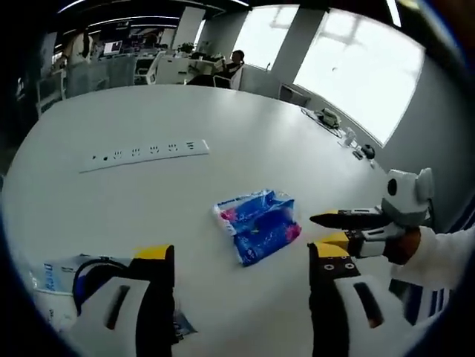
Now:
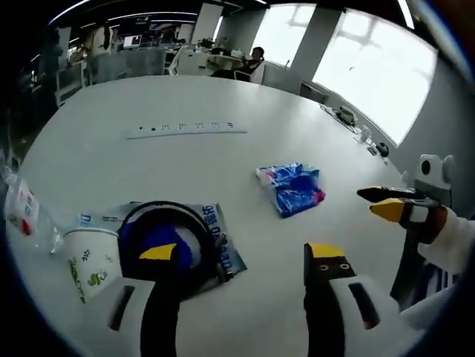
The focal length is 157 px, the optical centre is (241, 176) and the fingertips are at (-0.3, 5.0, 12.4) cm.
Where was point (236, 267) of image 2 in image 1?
[185, 329]
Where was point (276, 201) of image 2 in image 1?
[236, 248]
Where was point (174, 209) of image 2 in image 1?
[115, 267]
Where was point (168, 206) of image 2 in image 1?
[110, 264]
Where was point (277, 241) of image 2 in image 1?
[237, 296]
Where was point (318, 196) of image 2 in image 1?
[293, 232]
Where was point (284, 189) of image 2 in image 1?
[247, 233]
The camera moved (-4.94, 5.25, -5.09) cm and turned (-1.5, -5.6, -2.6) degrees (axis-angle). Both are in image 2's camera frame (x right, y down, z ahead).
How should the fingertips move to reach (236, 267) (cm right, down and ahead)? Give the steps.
Match in image 1: (185, 329)
Lens distortion: too large to triangulate
Estimated depth ≈ 15.5 cm
Right of the camera ≈ -0.6 cm
Down from the camera ≈ 10.2 cm
From the fingertips = (right, down, depth) − fingertips = (-0.6, 10.2, 15.5) − (-0.3, 5.0, 12.4) = (-0.3, 5.2, 3.1) cm
Would closing now pinch that exact spot? no
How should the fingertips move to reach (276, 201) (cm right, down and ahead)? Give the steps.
Match in image 1: (236, 248)
Lens distortion: too large to triangulate
Estimated depth ≈ 25.5 cm
Right of the camera = (x − centre x) × depth / focal length = (276 − 241) × 25.5 / 157 = 5.7 cm
Down from the camera = (y − centre y) × depth / focal length = (201 − 176) × 25.5 / 157 = 4.1 cm
From the fingertips = (right, down, depth) − fingertips = (5.7, 4.1, 25.5) − (-0.3, 5.0, 12.4) = (6.0, -0.9, 13.1) cm
Would closing now pinch that exact spot? no
